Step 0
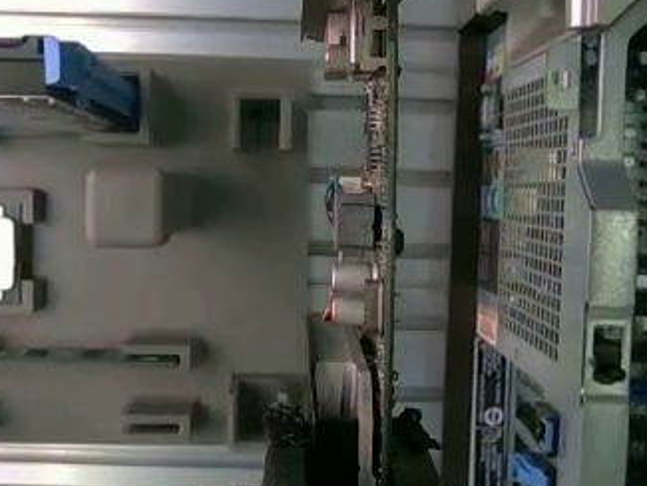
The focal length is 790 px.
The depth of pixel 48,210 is 42 centimetres.
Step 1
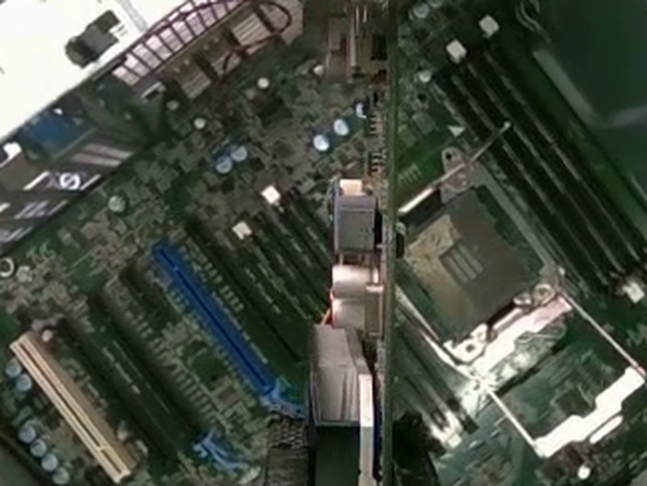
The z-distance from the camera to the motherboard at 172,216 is 39 centimetres.
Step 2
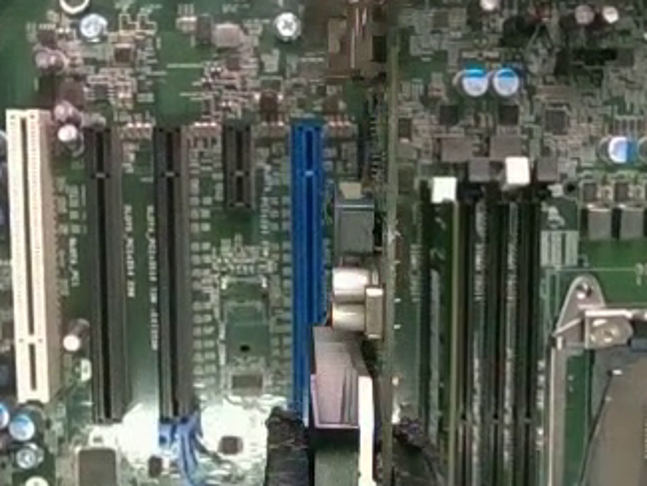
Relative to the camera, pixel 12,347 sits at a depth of 24 centimetres.
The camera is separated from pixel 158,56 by 23 centimetres.
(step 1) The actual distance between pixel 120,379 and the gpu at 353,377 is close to 28 centimetres.
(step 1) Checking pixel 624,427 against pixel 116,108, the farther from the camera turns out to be pixel 624,427.
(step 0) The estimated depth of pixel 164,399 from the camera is 43 centimetres.
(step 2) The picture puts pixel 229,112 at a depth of 24 centimetres.
